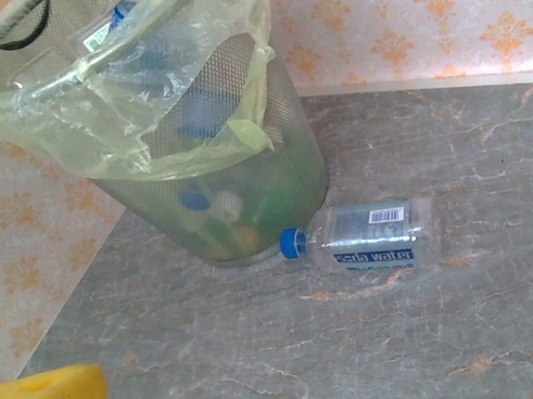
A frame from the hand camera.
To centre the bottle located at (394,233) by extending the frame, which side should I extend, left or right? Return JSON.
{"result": "right"}
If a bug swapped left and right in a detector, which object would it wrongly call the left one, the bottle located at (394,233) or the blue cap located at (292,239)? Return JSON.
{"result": "the bottle"}
